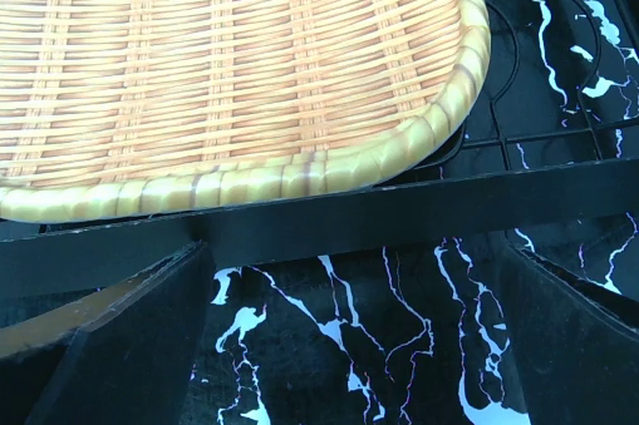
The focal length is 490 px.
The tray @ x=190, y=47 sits 18 centimeters from the camera.
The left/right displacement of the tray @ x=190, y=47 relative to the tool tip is 6 centimeters to the left.
